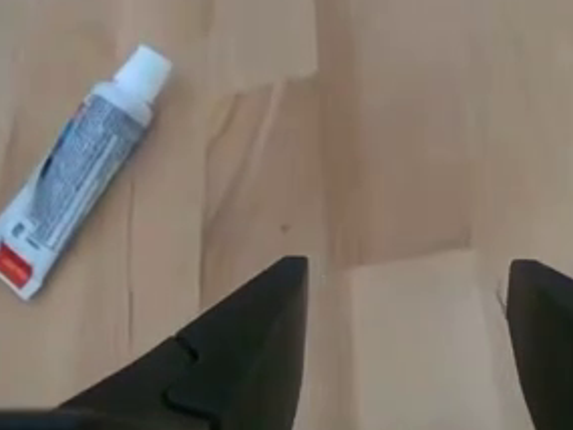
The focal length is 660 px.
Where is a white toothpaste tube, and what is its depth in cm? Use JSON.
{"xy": [17, 248], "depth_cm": 23.7}
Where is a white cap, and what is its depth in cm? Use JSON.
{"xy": [143, 75], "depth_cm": 24.9}
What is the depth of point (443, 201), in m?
0.211
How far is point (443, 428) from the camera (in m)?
0.180
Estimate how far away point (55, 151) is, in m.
0.244
